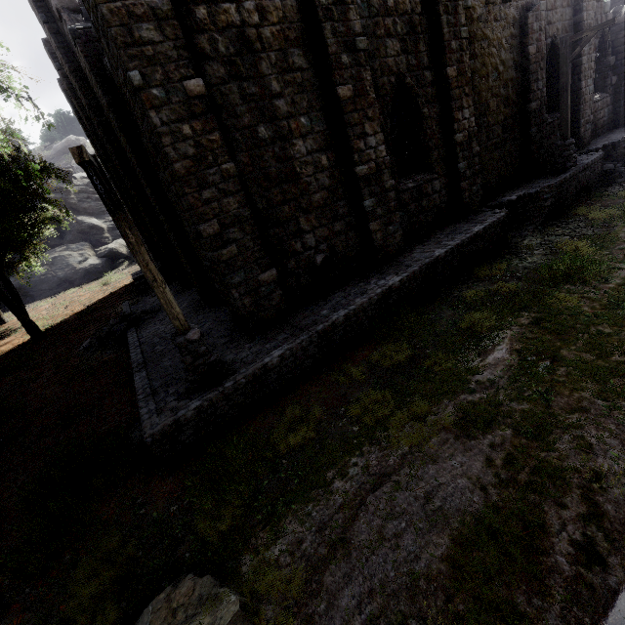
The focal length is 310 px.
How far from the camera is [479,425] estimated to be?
473 centimetres

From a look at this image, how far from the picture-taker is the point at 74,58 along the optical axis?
12.6 m

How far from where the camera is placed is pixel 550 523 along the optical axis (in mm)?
3439

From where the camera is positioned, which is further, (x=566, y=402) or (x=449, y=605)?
(x=566, y=402)

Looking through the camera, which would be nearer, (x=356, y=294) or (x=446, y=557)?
(x=446, y=557)

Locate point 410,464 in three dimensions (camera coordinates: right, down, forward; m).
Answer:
(1.42, 2.20, 4.54)

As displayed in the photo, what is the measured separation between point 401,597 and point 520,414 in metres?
3.08

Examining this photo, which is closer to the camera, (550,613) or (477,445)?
(550,613)

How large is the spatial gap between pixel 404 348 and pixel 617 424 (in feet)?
11.7

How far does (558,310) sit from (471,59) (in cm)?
995

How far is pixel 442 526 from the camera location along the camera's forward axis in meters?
3.71

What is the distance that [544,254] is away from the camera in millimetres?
9703

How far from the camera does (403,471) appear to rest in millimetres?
4469

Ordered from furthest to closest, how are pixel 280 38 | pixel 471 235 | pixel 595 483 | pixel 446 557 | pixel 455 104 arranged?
pixel 455 104 > pixel 471 235 > pixel 280 38 > pixel 595 483 > pixel 446 557

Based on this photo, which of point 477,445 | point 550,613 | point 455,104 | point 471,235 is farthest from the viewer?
point 455,104

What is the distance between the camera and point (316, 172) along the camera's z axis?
872cm

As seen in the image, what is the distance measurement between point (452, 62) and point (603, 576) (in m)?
13.0

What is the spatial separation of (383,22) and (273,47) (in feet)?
12.4

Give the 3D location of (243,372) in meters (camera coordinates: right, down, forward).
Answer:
(-1.49, 1.30, 6.77)

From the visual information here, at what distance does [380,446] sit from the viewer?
16.3ft

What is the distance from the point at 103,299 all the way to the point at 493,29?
78.8ft

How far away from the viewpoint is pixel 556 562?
3.13 m

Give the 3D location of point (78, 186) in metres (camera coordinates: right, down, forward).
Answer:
(-23.75, -12.84, 31.73)
